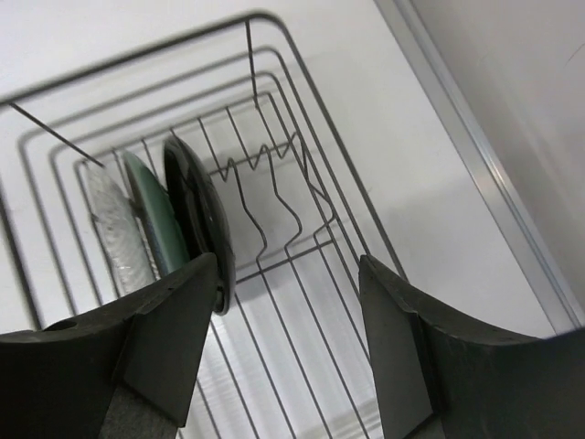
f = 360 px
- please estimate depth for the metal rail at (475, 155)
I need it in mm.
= 409
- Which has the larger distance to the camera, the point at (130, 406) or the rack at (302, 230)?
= rack at (302, 230)
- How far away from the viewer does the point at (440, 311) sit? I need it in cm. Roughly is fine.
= 9
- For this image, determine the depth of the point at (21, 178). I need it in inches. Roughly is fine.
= 14
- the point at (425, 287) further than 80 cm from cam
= No
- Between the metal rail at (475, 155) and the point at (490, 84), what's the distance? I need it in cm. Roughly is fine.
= 8
